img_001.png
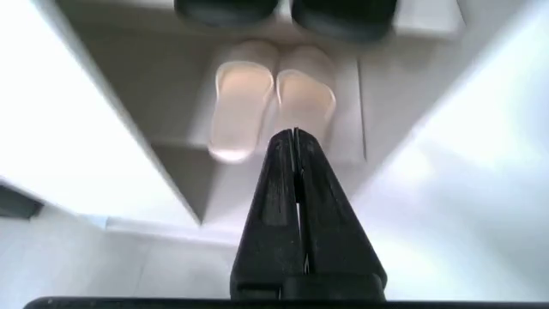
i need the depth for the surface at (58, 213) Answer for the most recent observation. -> 79.5 centimetres
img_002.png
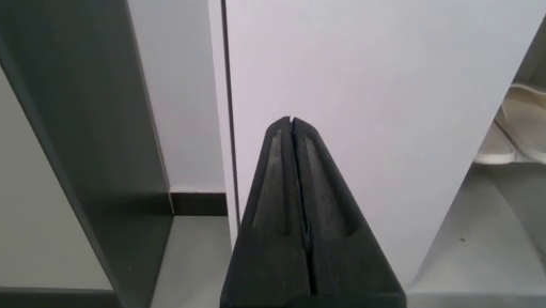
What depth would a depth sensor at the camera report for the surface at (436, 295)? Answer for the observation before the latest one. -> 70.1 centimetres
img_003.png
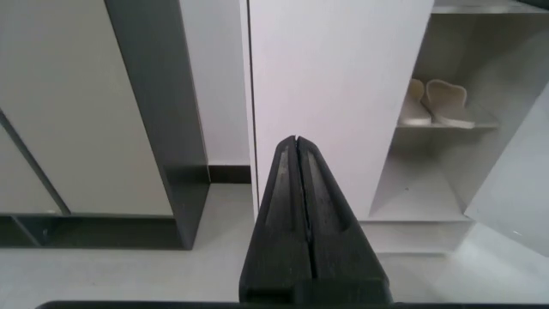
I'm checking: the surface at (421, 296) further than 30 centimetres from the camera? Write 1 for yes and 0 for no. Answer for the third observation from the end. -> 1
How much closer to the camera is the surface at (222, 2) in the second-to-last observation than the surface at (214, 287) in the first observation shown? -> 42.9 centimetres
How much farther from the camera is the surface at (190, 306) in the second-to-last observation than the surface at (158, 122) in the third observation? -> 15.2 centimetres
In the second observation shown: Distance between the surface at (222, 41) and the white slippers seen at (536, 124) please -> 47.6 centimetres
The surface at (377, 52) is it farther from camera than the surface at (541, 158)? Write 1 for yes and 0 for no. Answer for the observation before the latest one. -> 0
